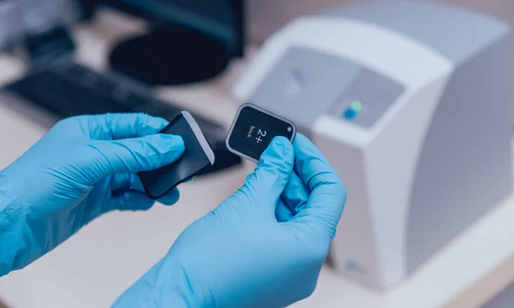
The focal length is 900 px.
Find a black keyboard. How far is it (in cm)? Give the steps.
Pixel: (107, 98)
Edges: (8, 85), (241, 160)
Size in pixels = √((241 - 8)² + (160 - 85)²) = 245 px
Physical size ≈ 36.8 cm
Distance from the camera = focal length · physical size / size in pixels = 900 · 36.8 / 245 = 135.2 cm
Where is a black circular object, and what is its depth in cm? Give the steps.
Pixel: (170, 56)
Edges: (110, 57), (228, 56)
Size in pixels = √((228 - 110)² + (57 - 56)²) = 118 px
Physical size ≈ 19.5 cm
Distance from the camera = focal length · physical size / size in pixels = 900 · 19.5 / 118 = 148.7 cm
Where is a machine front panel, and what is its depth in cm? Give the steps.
Pixel: (325, 90)
Edges: (262, 83), (399, 95)
Size in pixels = √((399 - 262)² + (95 - 83)²) = 138 px
Physical size ≈ 14.9 cm
Distance from the camera = focal length · physical size / size in pixels = 900 · 14.9 / 138 = 97.2 cm
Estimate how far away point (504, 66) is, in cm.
103.0
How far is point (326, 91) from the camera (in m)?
0.97
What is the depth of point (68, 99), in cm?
133.5
